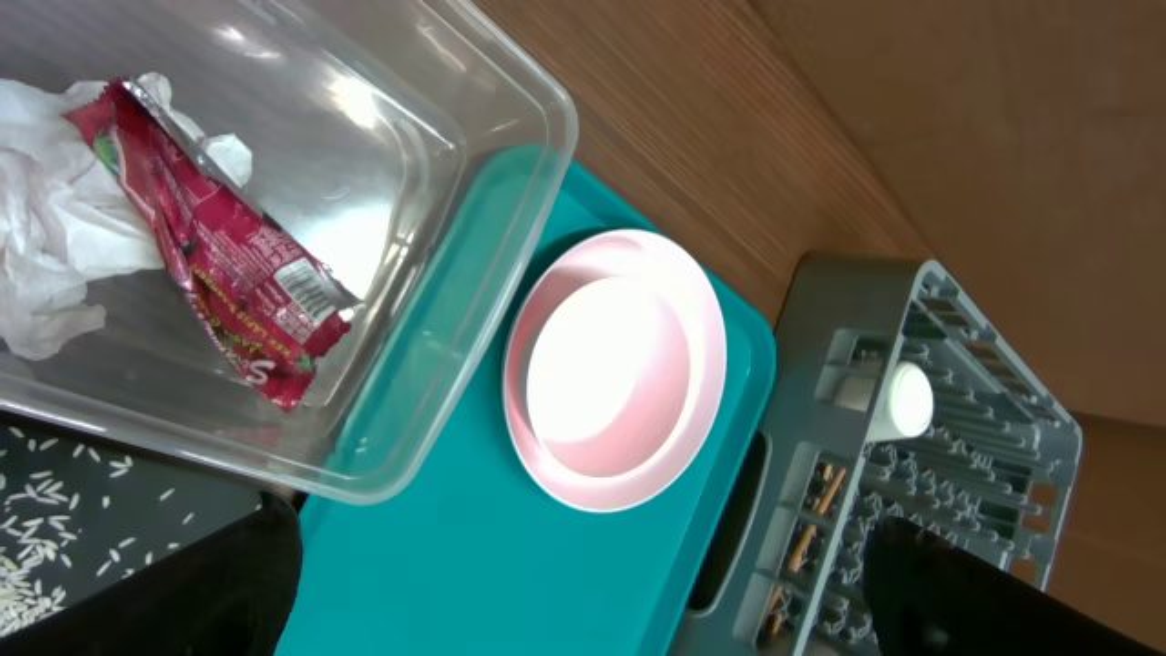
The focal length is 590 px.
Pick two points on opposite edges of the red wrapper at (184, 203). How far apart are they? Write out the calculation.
Physical size ≈ 12.7 cm
Edge pixels: (98, 100), (314, 359)
Size in the image = √((314 − 98)² + (359 − 100)²) = 337 px
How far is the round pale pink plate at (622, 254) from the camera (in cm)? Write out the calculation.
Physical size ≈ 18.3 cm
Edge pixels: (614, 232), (614, 511)
Size in the image = 511 − 232 = 279 px
Distance from the camera = focal length × physical size ÷ size in the image = 590 × 18.3 ÷ 279 = 38.7 cm
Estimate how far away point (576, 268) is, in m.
0.371
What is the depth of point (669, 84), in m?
0.418
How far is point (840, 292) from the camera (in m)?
0.488
